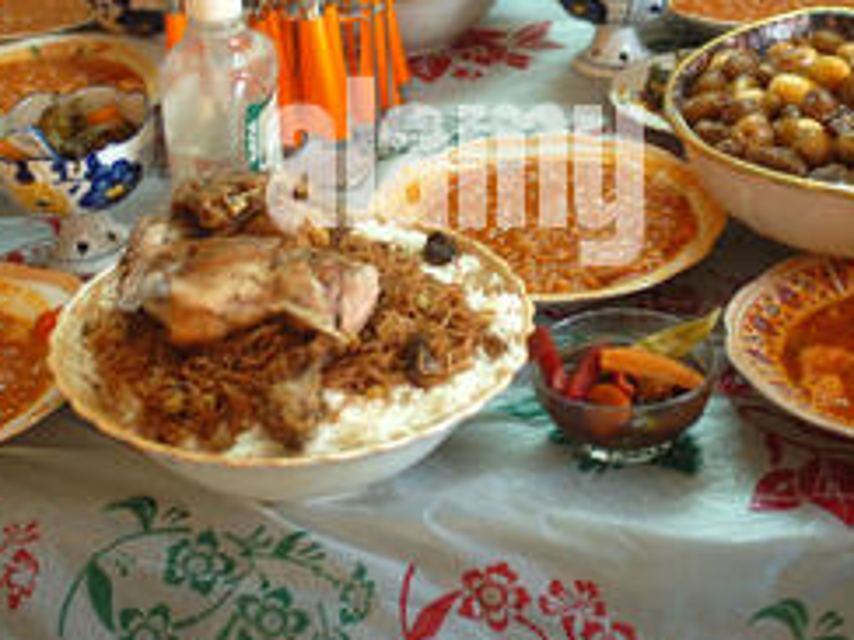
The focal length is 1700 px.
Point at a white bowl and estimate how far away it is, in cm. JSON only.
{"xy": [250, 466], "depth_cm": 91.3}
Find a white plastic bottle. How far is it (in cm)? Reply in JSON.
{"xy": [218, 75], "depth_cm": 111.5}
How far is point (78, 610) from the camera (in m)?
0.978
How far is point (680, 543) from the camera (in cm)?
96.3
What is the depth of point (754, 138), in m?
1.110
